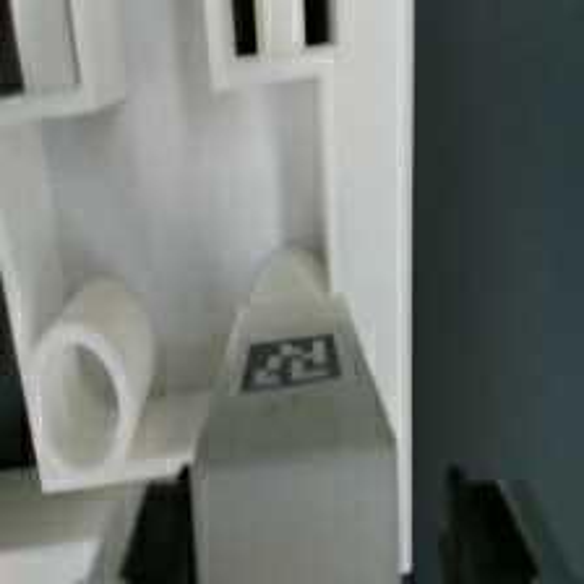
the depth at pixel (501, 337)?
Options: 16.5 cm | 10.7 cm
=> 16.5 cm
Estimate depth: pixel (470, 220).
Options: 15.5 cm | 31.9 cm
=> 15.5 cm
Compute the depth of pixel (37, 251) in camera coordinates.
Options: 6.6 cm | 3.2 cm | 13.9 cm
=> 13.9 cm
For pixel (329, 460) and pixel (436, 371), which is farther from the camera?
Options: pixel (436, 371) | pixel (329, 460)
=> pixel (436, 371)
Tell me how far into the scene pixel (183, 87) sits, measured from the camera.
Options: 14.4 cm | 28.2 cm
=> 14.4 cm
